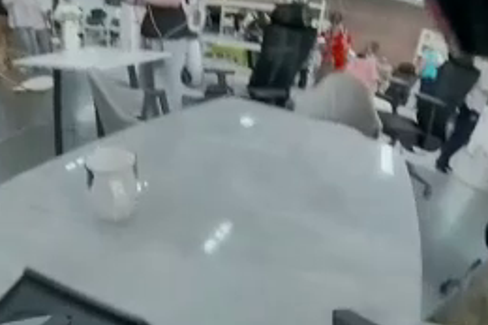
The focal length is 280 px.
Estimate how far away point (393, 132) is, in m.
1.870
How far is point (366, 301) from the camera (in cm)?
32.9
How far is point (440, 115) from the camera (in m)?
1.646
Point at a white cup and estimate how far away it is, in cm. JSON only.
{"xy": [111, 168], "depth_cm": 37.1}
